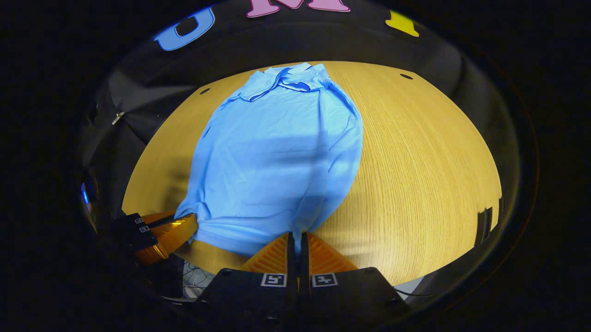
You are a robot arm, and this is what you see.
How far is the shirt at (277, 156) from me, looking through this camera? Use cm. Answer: 20.4 cm.
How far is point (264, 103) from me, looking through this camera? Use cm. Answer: 29.2 cm.
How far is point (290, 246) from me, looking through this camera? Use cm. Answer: 11.0 cm.
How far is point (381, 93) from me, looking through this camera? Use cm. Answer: 27.1 cm.
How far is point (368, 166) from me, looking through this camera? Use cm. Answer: 17.7 cm.
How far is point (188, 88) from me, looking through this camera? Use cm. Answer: 54.9 cm.
